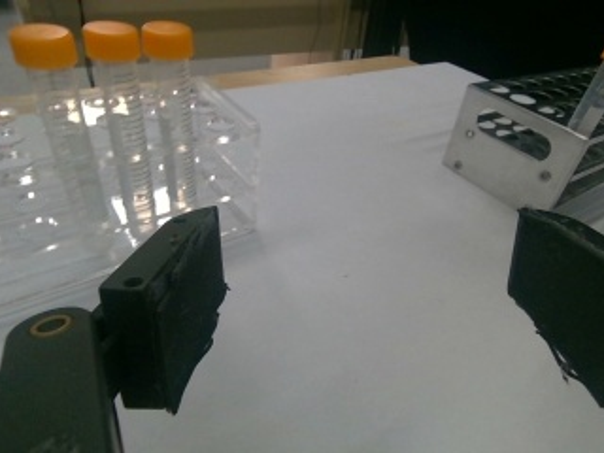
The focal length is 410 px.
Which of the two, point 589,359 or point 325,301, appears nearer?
point 589,359

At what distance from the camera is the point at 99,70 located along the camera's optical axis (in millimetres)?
175

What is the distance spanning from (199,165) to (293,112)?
21.6 cm

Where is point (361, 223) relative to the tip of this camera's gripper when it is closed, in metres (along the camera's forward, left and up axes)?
(0.175, -0.026, 0.004)

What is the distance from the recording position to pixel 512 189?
0.312 m

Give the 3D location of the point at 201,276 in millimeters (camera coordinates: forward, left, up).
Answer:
(86, 21, -10)

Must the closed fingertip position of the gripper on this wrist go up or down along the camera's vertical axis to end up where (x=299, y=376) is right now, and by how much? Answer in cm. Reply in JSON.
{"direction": "down", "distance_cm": 6.7}

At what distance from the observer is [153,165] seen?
0.214 m

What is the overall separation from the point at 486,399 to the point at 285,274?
122mm

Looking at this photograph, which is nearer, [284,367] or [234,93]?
[284,367]

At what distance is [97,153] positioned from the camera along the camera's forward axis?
0.196m

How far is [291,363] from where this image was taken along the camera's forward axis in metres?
0.194

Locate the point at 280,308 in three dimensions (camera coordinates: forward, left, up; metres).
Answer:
(0.220, 0.011, -0.044)

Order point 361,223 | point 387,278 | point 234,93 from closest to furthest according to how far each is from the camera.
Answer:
point 387,278, point 361,223, point 234,93

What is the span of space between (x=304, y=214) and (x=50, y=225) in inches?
5.93

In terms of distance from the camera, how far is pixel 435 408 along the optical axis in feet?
0.594

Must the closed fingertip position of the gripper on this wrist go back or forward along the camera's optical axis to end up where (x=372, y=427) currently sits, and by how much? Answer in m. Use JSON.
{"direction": "forward", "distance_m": 0.062}

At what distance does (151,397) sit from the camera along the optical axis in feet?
0.236

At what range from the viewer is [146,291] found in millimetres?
67

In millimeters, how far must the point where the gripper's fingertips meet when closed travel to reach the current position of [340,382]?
105

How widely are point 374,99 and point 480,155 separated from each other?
7.13 inches

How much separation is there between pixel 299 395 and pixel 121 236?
124 millimetres

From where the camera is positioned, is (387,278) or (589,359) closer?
(589,359)

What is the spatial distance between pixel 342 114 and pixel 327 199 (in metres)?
0.161

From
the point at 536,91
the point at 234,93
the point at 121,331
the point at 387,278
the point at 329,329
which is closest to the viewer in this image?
the point at 121,331

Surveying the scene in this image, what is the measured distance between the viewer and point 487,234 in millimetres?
288

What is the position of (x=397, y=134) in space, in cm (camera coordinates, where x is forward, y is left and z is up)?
(40.3, -9.5, 9.1)
